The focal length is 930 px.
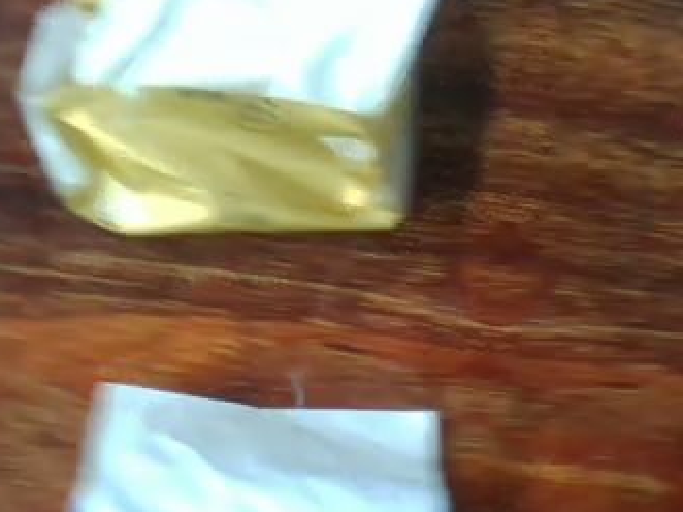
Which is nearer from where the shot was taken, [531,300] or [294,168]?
[294,168]

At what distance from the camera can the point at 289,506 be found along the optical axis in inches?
14.60

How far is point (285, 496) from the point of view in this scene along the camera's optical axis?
0.372 m

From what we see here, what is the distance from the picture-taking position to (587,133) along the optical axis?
1.341ft

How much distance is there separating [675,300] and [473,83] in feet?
0.440

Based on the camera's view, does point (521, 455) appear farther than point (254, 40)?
Yes

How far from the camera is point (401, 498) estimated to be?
375 mm

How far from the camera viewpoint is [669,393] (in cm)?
41.0

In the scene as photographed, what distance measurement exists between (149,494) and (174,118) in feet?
0.478

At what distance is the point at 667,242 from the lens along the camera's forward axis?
0.409m

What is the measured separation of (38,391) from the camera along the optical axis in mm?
417

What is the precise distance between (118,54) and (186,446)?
0.156m

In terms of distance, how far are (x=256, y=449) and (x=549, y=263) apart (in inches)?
5.92

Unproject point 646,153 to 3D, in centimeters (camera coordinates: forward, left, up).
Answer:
(40.8, -13.7, 4.6)

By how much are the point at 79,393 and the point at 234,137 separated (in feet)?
0.441

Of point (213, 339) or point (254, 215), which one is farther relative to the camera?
point (213, 339)

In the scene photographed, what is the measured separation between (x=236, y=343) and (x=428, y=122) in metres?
0.128

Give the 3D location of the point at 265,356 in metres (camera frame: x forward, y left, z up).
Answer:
(0.414, 0.033, -0.044)

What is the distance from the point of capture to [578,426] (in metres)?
0.411

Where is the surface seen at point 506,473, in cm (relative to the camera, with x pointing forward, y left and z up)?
(41.2, -7.4, -9.8)

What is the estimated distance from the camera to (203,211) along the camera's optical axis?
0.379 m
